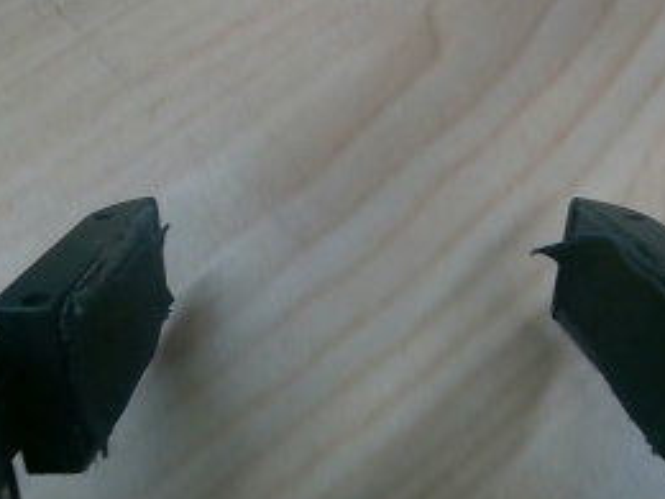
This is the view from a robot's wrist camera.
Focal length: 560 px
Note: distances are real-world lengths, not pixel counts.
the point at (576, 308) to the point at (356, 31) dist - 8.3 cm
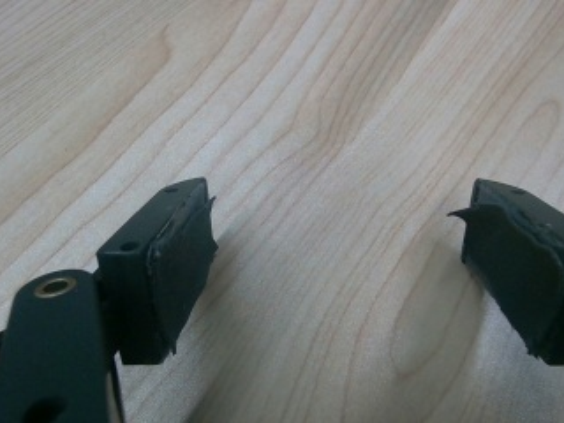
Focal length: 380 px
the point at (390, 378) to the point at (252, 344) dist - 3.4 cm
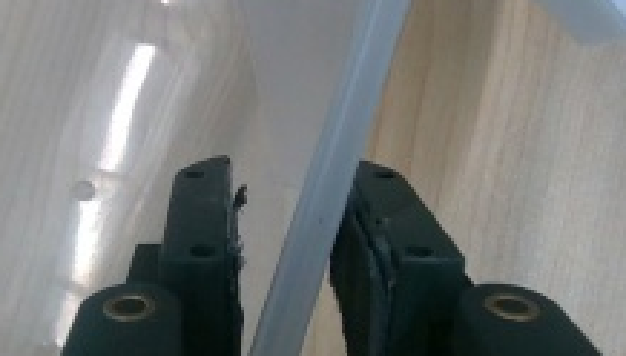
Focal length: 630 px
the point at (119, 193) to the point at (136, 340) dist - 11.2 cm
